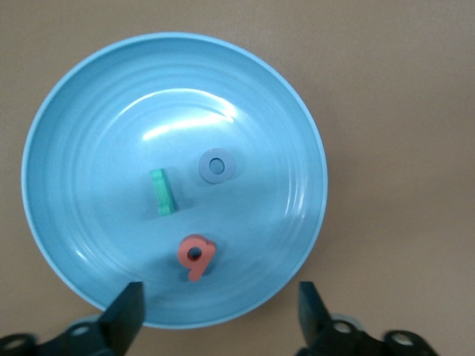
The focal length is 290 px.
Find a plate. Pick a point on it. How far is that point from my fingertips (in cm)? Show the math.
Where the fingertips would meet: at (221, 289), depth ≈ 16.4 cm
Plate: at (96, 111), depth ≈ 18.9 cm
Forward = object depth − fingertip depth = 18.9 − 16.4 = 2.5 cm
Right of the fingertips ≈ -8.4 cm
Down from the fingertips ≈ -10.8 cm
Total distance = √(forward² + right² + down²) = √(2.5² + (-8.4)² + (-10.8)²) = 13.9 cm
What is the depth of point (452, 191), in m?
0.236
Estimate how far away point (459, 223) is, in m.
0.240
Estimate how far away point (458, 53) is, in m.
0.221
